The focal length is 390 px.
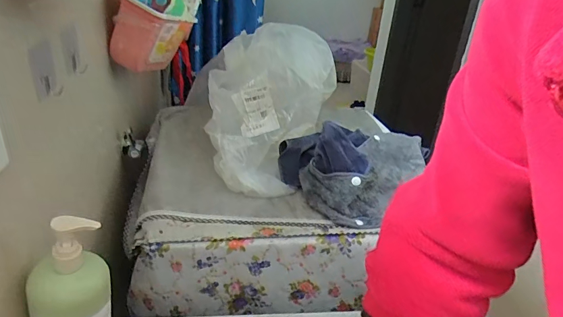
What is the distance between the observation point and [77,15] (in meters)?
0.64

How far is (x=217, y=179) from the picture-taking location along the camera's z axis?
0.74 m

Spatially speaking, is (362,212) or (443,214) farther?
(362,212)

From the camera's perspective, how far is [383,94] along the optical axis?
2.78m

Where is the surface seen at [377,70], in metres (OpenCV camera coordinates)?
(0.653, -0.598, 2.673)

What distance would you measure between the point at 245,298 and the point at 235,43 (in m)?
0.57

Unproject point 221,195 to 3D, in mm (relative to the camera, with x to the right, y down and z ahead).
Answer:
(-106, 64, 690)

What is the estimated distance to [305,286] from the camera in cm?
61.0

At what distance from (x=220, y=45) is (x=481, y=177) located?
1.30 metres

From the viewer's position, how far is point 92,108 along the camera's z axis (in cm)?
72.6

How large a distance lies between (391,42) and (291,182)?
2116 mm

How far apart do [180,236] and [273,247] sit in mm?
135

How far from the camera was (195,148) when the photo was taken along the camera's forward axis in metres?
0.83

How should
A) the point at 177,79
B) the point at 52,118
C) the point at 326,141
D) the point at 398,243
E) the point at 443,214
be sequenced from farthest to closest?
the point at 177,79 > the point at 52,118 > the point at 326,141 > the point at 398,243 > the point at 443,214

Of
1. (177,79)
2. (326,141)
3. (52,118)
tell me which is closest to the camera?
(326,141)

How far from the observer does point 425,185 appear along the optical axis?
1.131 ft

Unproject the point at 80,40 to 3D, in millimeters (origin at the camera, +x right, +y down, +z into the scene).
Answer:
(-285, -168, 560)

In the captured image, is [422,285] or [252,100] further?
[252,100]

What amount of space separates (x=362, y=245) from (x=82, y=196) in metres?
0.59

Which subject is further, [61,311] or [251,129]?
[251,129]

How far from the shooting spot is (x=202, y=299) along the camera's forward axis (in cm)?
59.5

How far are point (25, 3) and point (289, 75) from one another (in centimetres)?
38.8

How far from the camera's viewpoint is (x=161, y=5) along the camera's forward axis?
628 millimetres
